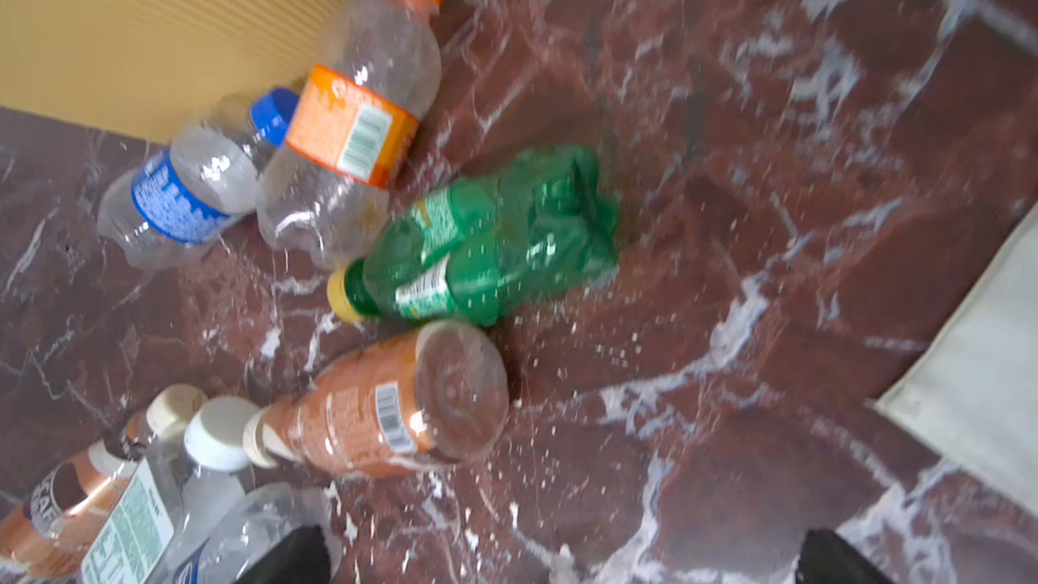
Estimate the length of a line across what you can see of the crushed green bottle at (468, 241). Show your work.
Actual span ≈ 6.3 cm
Edges: (444, 187), (501, 315)
Span in the image = √((501 − 444)² + (315 − 187)²) = 140 px
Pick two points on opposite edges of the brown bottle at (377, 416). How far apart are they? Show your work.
Actual span ≈ 5.3 cm
Edges: (353, 352), (399, 473)
Span in the image = √((399 − 353)² + (473 − 352)²) = 129 px
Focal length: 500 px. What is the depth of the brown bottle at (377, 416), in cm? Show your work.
Depth = focal length × actual span ÷ span in the image = 500 × 5.3 ÷ 129 = 20.5 cm
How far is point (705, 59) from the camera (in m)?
0.22
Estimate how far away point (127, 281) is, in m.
0.40
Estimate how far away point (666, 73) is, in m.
0.23
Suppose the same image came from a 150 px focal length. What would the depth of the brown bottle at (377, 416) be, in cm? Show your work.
Depth = focal length × actual span ÷ span in the image = 150 × 5.3 ÷ 129 = 6.2 cm
